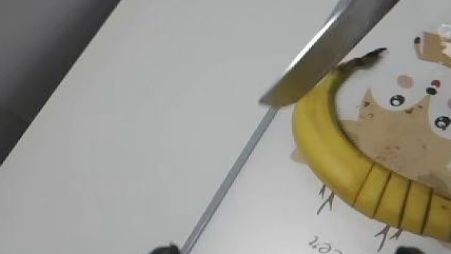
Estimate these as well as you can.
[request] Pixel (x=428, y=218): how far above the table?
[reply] 0.03m
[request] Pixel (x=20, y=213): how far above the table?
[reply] 0.00m
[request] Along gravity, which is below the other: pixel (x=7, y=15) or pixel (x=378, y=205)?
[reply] pixel (x=378, y=205)
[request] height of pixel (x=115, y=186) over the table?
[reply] 0.00m
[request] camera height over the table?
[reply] 0.40m
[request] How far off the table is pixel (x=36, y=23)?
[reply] 0.03m
